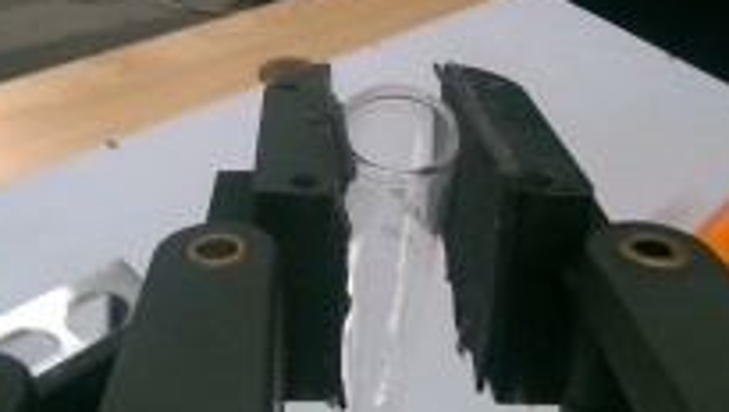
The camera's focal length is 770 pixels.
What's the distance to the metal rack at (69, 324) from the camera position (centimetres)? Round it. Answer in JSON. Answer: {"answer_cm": 21}
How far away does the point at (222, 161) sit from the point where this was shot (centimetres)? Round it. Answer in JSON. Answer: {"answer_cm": 39}
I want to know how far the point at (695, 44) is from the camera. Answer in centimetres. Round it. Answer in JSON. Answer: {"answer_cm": 117}
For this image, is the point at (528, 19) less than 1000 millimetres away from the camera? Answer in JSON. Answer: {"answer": true}
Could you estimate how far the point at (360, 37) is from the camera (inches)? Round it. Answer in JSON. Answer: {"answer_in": 22}
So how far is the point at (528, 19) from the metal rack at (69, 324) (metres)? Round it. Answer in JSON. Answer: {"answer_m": 0.45}
